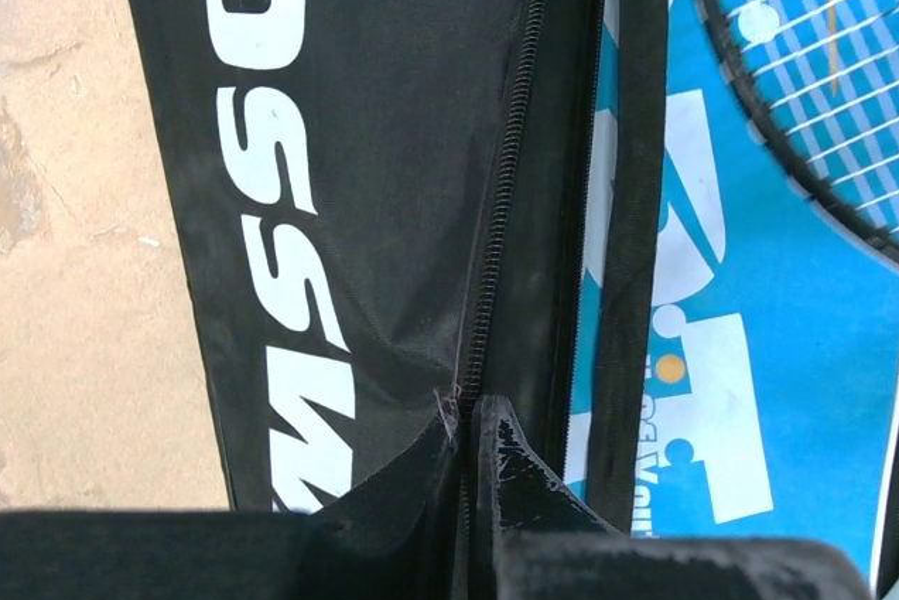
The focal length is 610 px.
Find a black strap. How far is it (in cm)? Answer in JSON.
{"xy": [618, 371], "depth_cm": 24.0}
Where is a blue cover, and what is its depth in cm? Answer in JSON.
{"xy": [780, 309], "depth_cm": 23.7}
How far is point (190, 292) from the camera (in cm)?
26.3
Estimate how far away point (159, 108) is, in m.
0.26
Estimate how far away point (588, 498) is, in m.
0.24
